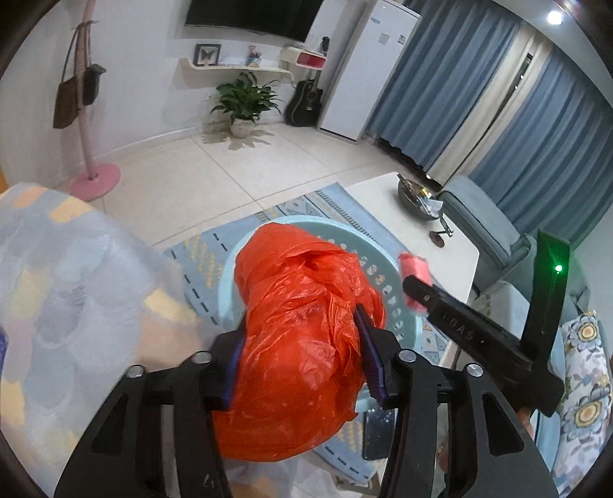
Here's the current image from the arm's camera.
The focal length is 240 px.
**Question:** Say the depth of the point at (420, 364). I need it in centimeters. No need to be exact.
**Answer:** About 7 cm

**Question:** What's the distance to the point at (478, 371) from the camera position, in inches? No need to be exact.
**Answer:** About 2 in

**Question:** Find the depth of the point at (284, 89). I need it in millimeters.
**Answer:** About 1779 mm

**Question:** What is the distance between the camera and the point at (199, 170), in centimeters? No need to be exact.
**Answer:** About 130 cm

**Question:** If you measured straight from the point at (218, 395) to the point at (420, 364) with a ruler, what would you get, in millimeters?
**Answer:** About 68 mm

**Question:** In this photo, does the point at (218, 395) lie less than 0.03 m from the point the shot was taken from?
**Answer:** No

